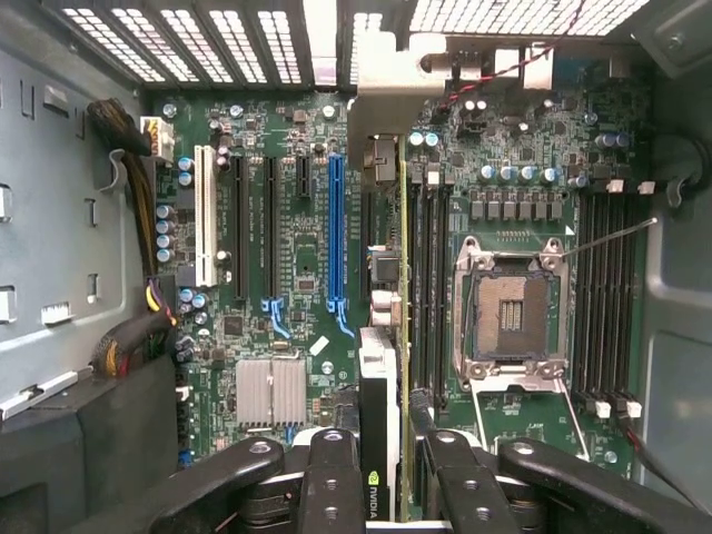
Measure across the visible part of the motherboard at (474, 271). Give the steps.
Actual size: about 30.8 cm
Edge pixels: (175, 276), (642, 269)
Size in the image = sqrt((642 - 175)^2 + (276 - 269)^2) = 467 px
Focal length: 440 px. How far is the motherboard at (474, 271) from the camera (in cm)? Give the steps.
Distance from the camera = focal length * actual size / size in the image = 440 * 30.8 / 467 = 29.0 cm
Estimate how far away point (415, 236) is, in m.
0.28
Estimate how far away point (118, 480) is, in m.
0.20
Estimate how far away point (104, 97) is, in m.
0.23
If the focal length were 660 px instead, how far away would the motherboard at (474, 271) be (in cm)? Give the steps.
Distance from the camera = focal length * actual size / size in the image = 660 * 30.8 / 467 = 43.5 cm
